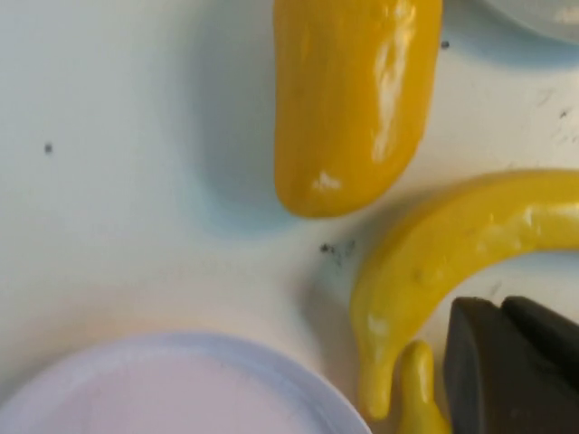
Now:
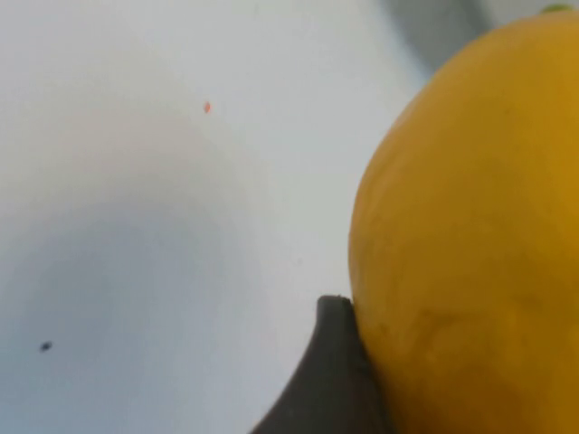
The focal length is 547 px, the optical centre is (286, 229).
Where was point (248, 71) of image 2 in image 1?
out of view
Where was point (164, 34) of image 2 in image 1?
out of view
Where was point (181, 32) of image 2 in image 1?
out of view
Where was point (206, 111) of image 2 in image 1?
out of view
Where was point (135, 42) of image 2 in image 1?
out of view
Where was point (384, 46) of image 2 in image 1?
out of view
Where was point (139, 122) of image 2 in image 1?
out of view
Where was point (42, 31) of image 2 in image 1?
out of view
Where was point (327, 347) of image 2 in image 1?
on the gripper
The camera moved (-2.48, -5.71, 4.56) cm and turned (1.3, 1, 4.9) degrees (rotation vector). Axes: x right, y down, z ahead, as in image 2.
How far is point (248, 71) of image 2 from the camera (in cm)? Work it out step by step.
In image 1: out of view, so can't triangulate
Estimated depth ≈ 19.3 cm
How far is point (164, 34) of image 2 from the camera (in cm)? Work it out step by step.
In image 1: out of view, so can't triangulate
Estimated depth ≈ 18.8 cm
